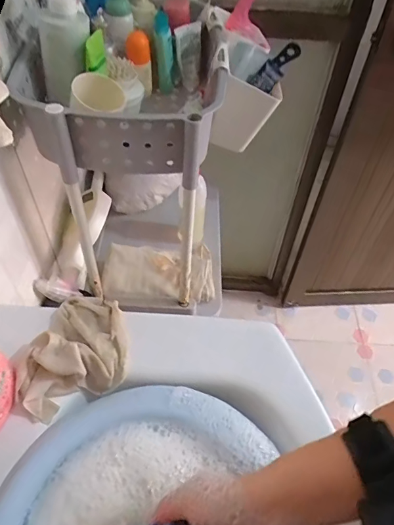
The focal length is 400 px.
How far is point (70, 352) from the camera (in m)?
0.45
